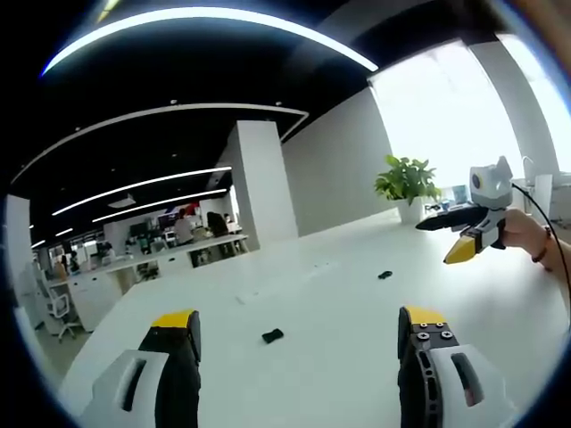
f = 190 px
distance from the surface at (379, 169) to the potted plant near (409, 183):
6 ft
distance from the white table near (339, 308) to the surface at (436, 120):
8 ft
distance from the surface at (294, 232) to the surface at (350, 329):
10 ft
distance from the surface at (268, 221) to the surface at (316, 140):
5 ft
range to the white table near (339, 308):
1 ft
